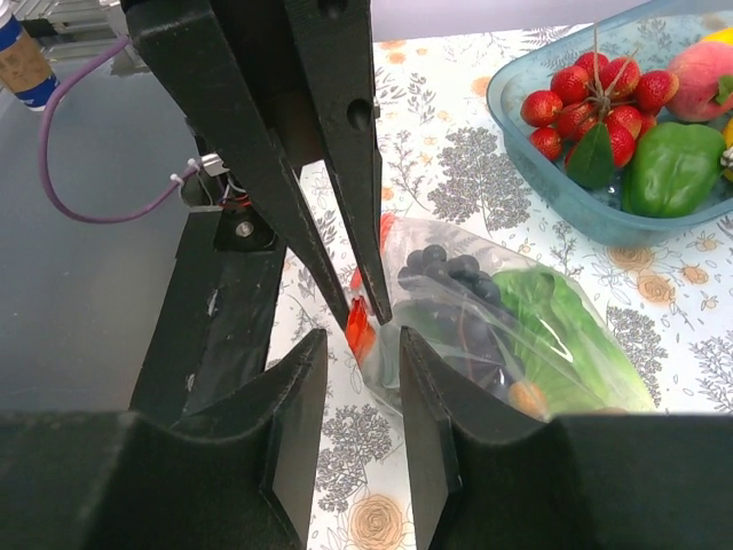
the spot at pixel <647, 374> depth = 35.9cm
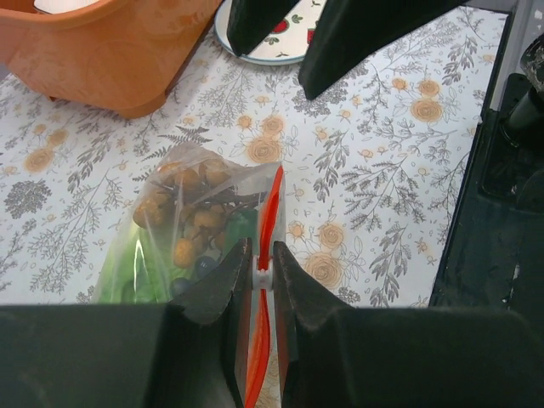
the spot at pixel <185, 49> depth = 48.6cm
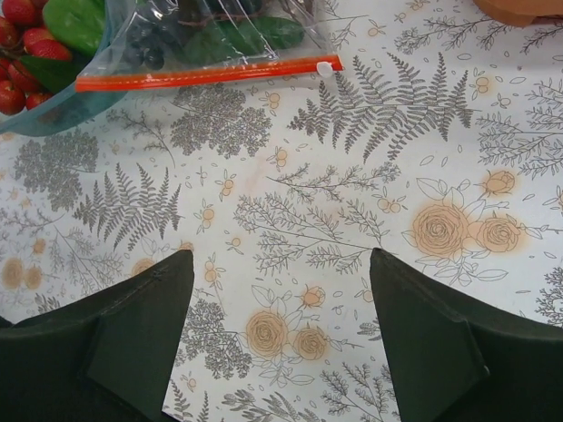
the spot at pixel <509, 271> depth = 25.6cm
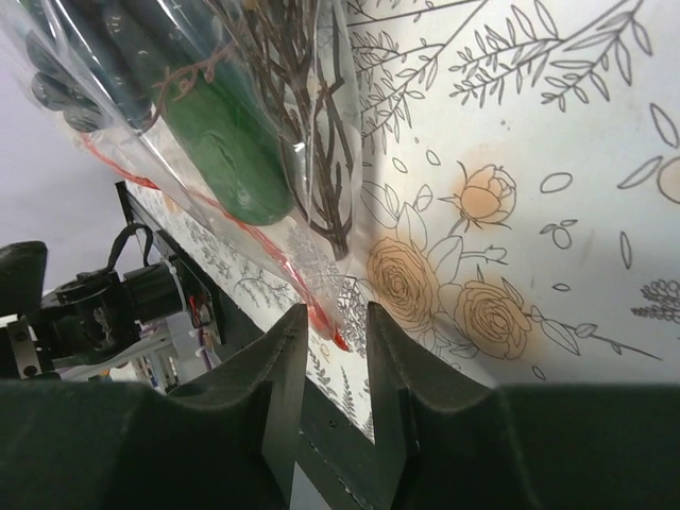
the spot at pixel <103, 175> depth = 67.1cm
